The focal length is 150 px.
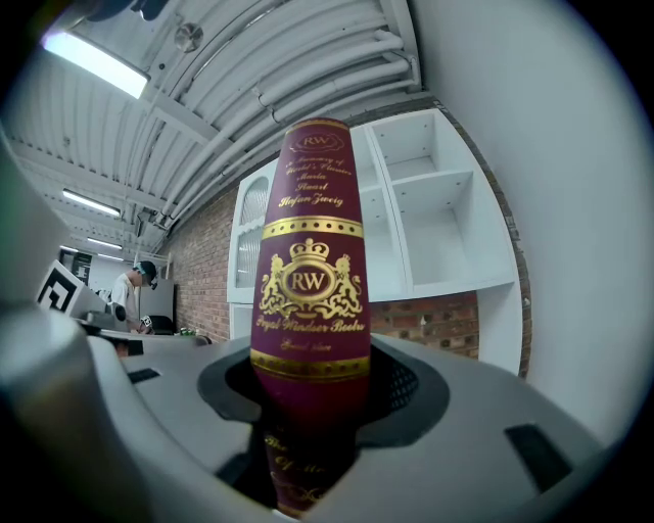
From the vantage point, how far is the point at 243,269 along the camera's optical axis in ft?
1.963

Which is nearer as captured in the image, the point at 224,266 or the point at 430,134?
the point at 430,134

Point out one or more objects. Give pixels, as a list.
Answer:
- strip light [98, 61]
- ribbed white ceiling [254, 61]

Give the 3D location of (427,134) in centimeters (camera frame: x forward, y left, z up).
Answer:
(47.2, -42.4, 52.5)

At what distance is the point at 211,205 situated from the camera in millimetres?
1659

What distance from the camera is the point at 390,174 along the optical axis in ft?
2.160

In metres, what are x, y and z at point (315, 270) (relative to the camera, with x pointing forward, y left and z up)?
(0.062, 0.005, -0.004)

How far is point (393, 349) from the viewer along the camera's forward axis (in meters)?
0.071

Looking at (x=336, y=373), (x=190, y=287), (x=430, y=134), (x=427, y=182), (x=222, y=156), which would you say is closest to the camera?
(x=336, y=373)

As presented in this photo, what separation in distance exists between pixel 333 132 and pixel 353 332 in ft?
0.420

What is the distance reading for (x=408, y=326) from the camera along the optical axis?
1.891ft

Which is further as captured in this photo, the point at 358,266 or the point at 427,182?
the point at 427,182

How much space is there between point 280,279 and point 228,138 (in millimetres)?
1977

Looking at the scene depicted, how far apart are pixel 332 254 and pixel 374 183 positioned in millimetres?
746

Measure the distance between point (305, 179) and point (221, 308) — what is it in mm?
1472

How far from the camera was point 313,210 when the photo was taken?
70 millimetres

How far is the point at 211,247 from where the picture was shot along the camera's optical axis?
55.63 inches

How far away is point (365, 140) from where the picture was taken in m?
0.548
